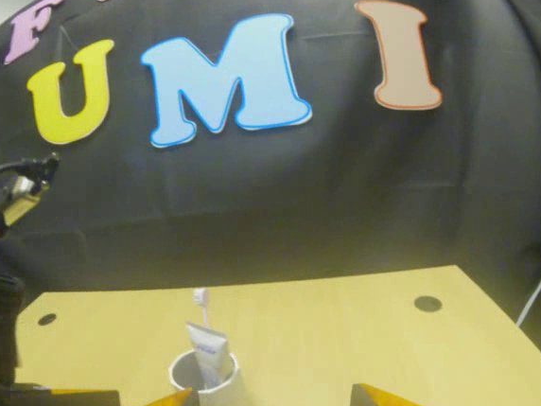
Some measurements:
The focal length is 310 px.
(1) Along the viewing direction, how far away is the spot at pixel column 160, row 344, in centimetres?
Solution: 48.0
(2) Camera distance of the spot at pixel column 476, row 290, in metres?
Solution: 0.516
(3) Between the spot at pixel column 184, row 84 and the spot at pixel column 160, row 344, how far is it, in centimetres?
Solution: 62.4
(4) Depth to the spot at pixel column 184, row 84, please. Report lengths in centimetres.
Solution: 64.5
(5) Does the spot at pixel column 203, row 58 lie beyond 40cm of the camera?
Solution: Yes
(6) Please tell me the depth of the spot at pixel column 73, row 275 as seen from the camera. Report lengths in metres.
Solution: 0.782
